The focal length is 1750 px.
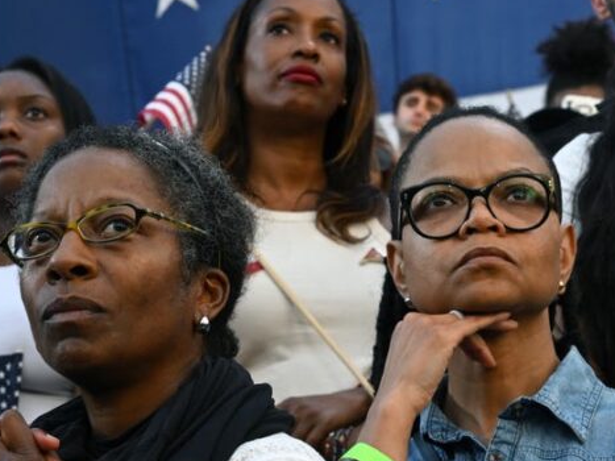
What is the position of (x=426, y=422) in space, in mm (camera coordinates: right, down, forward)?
(216, 349, 3186)

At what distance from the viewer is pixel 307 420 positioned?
13.1 feet

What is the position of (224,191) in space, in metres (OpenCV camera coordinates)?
(-0.16, -0.07, 3.30)

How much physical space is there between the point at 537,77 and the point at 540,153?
501cm

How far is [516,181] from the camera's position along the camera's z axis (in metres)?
3.15

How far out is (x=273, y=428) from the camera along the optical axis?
2846 mm

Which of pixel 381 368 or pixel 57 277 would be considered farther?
pixel 381 368

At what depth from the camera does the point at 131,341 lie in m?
2.96

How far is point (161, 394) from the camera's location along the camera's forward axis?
3.02 metres

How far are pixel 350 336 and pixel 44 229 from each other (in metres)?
1.45

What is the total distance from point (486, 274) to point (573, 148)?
0.94 meters

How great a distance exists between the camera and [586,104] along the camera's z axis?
5408 millimetres

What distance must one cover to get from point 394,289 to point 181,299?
815 mm

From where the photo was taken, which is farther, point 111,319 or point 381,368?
point 381,368

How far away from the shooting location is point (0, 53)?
8716mm

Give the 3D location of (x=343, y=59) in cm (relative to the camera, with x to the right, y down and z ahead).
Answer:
(10, -47, 483)

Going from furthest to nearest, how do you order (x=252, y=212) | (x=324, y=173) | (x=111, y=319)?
(x=324, y=173), (x=252, y=212), (x=111, y=319)

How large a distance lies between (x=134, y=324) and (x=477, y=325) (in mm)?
599

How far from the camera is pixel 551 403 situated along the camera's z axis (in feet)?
9.83

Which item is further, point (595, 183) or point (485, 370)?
point (595, 183)

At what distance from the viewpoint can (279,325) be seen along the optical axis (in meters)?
4.31

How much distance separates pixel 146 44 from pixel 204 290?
5.58 meters

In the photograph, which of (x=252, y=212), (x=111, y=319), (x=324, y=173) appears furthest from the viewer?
(x=324, y=173)
